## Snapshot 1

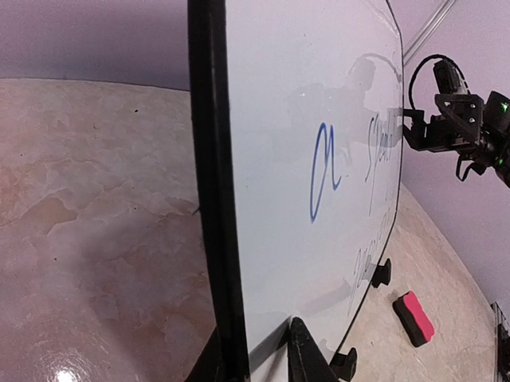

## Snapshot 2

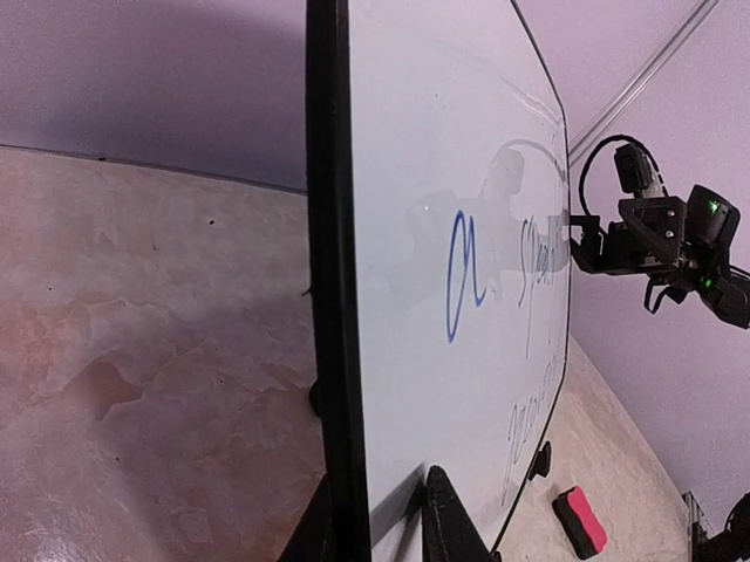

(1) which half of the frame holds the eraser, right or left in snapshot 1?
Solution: Right.
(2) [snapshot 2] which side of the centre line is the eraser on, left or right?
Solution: Right.
